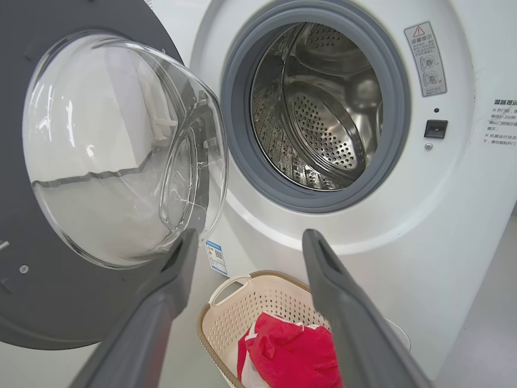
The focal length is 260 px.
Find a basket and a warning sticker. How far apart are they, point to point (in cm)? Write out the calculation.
Basket: at (274, 294), depth ≈ 58.6 cm
Warning sticker: at (420, 35), depth ≈ 28.4 cm
Difference in the image plane ≈ 42.1 cm
Depth difference = 58.6 - 28.4 = 30.2 cm
Straight-line distance = √(difference in the image plane² + depth difference²) = √(42.1² + 30.2²) = 51.8 cm
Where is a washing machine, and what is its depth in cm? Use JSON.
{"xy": [367, 101], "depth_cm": 65.1}
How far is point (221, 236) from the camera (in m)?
0.68
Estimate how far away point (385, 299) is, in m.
0.43
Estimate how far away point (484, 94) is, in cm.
25.8
